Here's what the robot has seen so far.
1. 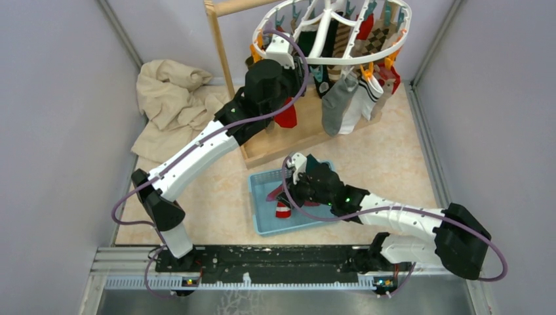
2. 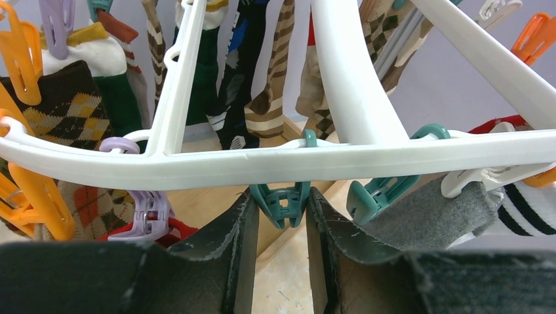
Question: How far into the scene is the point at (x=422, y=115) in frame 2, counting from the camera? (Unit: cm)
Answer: It's roughly 68 cm from the lens.

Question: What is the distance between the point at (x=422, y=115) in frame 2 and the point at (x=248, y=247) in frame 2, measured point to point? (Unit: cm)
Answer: Estimated: 69 cm.

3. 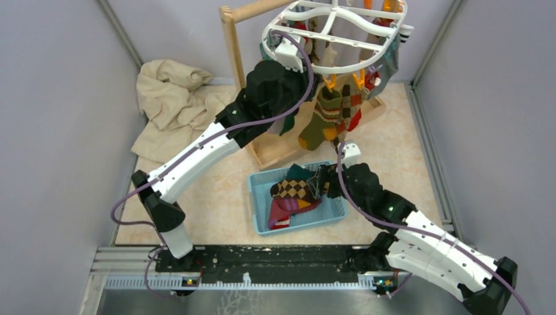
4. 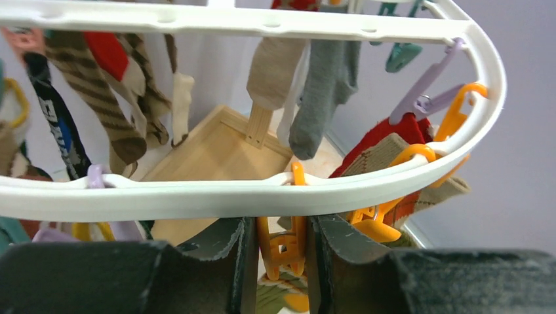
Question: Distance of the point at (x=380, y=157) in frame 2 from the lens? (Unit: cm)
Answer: Maybe 8 cm.

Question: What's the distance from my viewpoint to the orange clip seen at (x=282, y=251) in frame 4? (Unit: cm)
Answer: Roughly 13 cm.

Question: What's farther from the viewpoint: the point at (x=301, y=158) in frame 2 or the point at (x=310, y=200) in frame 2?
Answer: The point at (x=310, y=200) in frame 2 is the more distant one.

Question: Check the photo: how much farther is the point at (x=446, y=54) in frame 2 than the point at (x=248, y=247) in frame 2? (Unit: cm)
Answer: Around 50 cm, I think.

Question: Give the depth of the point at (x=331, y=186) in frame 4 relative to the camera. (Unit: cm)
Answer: It's roughly 10 cm from the lens.

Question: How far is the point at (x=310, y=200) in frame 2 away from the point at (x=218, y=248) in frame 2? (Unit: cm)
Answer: Estimated: 6 cm.

